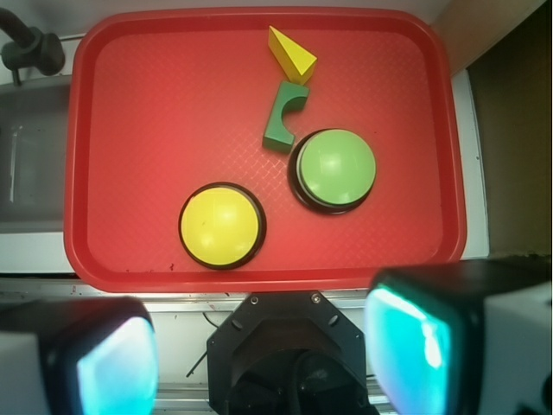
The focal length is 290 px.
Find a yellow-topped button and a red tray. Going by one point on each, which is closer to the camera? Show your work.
Yellow-topped button: pixel (222, 225), depth ≈ 25.7 cm
Red tray: pixel (156, 113), depth ≈ 30.3 cm
Comparison: 25.7 < 30.3
Closer to the camera: yellow-topped button
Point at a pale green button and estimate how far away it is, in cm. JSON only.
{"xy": [334, 169], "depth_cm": 26.7}
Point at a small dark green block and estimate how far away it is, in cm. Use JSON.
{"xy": [276, 115], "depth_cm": 27.2}
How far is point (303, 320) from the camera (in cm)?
26.1
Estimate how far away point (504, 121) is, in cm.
27.8
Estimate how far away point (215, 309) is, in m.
0.288
